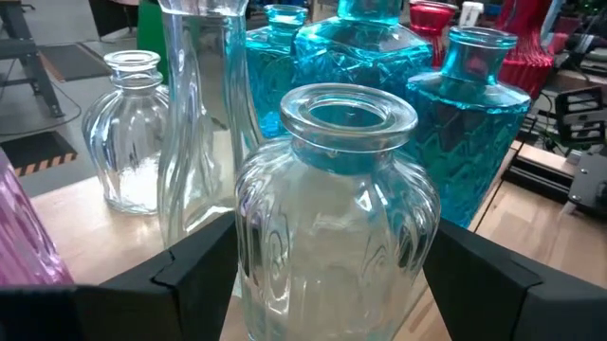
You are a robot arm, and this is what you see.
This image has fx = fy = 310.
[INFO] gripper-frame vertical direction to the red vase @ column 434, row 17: up
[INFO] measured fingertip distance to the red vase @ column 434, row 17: 20.4 centimetres
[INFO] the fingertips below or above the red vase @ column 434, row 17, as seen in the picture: below
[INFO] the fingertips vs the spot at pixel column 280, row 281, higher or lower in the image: higher
